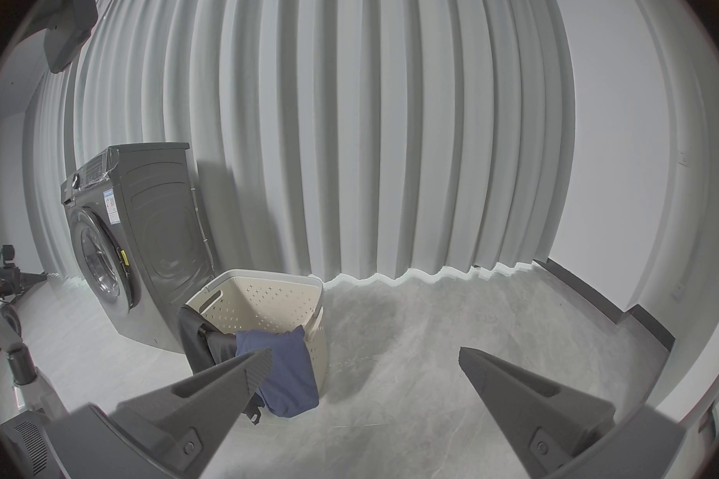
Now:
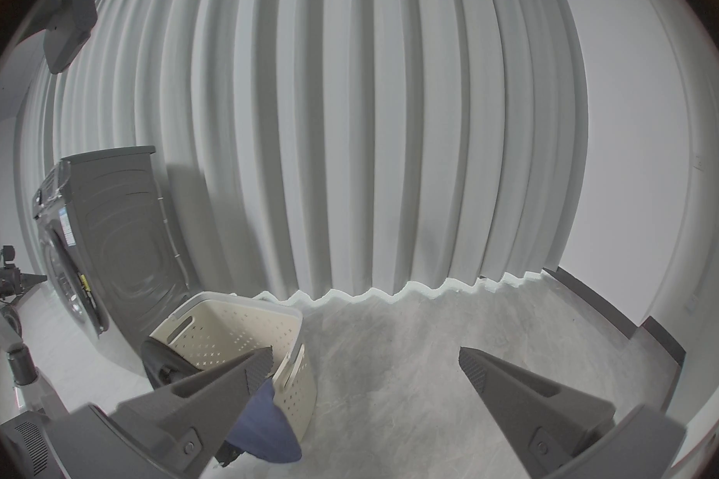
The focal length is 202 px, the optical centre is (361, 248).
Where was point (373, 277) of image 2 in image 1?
[377, 264]
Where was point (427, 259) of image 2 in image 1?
[425, 248]
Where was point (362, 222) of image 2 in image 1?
[369, 213]
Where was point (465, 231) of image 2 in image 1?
[459, 223]
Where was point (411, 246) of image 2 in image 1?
[411, 235]
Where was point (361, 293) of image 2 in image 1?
[366, 277]
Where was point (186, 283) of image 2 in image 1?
[211, 266]
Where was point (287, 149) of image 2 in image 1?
[306, 150]
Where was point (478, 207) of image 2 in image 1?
[470, 201]
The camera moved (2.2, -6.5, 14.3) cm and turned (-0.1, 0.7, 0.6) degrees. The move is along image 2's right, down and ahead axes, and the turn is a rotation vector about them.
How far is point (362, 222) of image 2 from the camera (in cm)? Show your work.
Match in image 1: (369, 213)
Lens distortion: small
Without the rotation = (369, 213) rotated by (0.1, -0.7, -0.6) degrees = (366, 213)
Disparity in y = 213 - 222 = -9 px, too small to triangulate
Estimated depth ≈ 88.3 cm
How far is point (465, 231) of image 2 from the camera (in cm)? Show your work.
Match in image 1: (459, 223)
Lens distortion: too large to triangulate
Estimated depth ≈ 95.7 cm
